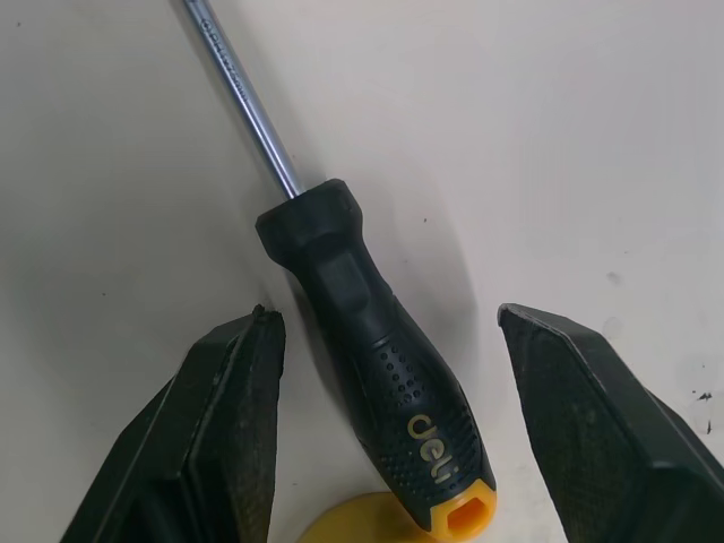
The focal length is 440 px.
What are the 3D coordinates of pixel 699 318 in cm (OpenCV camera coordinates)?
(10.2, 1.3, 13.2)

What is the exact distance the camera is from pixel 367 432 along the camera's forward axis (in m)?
0.09

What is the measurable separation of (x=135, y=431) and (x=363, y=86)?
0.08m

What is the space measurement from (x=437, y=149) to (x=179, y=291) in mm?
66

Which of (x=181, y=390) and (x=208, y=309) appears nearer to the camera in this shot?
(x=181, y=390)

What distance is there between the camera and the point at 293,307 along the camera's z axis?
0.329 ft

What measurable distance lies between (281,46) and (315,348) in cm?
6.5

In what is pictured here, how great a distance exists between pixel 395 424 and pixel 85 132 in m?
0.08

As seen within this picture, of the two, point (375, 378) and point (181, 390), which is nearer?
point (181, 390)

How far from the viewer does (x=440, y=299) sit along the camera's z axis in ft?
0.36

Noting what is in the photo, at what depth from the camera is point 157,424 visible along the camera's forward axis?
61mm

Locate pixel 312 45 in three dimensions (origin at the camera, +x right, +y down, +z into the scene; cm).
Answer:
(-1.0, -4.7, 9.2)

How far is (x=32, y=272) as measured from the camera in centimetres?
8.7

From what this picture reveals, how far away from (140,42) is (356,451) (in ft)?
0.32

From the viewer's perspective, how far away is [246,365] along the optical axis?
73 mm

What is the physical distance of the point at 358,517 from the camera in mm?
105

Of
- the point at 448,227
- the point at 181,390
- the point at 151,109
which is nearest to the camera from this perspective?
the point at 181,390

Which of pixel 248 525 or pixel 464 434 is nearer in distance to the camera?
pixel 248 525

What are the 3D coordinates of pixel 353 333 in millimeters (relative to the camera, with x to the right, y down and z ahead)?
(-1, 12, 87)

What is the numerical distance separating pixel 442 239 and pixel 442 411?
0.133 feet

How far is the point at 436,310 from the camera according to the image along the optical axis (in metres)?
0.11

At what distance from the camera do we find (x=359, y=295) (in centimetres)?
8.7

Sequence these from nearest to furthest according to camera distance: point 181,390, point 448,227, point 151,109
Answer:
point 181,390
point 151,109
point 448,227
